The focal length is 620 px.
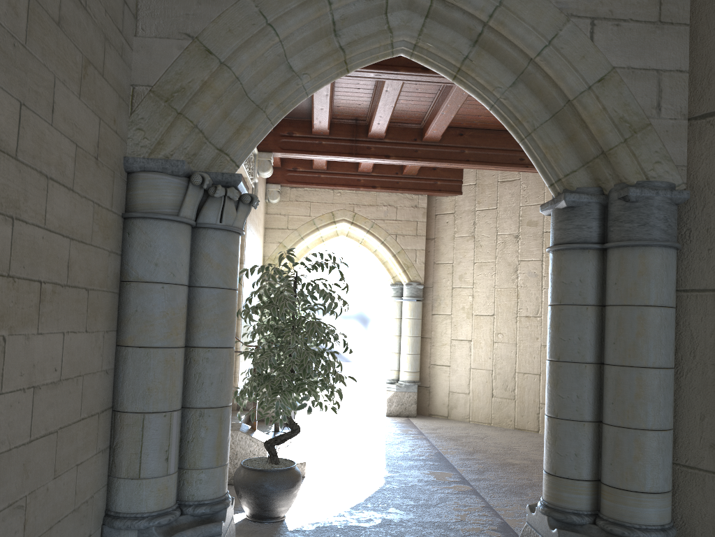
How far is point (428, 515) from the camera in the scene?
12.7 ft

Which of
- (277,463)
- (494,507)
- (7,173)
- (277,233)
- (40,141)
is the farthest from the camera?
(277,233)

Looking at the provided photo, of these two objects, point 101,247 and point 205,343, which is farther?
point 205,343

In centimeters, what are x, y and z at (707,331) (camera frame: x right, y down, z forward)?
(134, 13, 236)

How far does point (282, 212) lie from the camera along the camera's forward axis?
809 cm

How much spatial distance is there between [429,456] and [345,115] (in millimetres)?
3507

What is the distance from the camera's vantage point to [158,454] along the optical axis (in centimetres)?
222

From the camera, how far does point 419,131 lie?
6.61 m

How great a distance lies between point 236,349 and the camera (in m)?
5.97

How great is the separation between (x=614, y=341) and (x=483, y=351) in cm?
544

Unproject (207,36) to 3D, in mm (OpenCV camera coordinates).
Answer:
(-558, -968, 2293)

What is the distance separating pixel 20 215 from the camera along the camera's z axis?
1.48 m

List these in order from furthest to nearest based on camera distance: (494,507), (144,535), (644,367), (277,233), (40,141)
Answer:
1. (277,233)
2. (494,507)
3. (644,367)
4. (144,535)
5. (40,141)

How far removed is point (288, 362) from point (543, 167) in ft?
5.74

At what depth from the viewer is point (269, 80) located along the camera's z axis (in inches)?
96.7

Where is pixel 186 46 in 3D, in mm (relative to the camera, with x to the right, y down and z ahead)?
(-632, -927, 2289)

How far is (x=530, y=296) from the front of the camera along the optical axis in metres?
7.42

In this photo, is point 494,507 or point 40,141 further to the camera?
point 494,507

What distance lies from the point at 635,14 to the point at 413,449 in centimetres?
438

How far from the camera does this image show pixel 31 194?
1.53 meters

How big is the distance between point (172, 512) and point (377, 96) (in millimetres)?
4241

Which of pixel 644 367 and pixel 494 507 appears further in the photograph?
pixel 494 507

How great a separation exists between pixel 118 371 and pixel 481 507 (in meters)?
2.75
